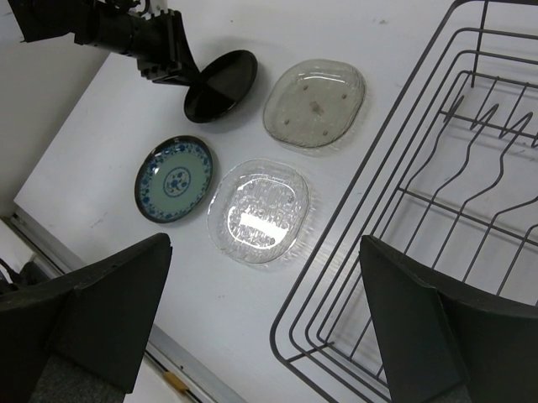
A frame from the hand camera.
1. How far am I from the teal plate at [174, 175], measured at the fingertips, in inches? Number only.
16.8
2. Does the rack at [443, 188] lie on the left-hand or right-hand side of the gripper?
right
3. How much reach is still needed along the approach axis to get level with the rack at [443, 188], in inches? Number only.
6.9
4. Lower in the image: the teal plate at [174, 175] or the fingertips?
the fingertips
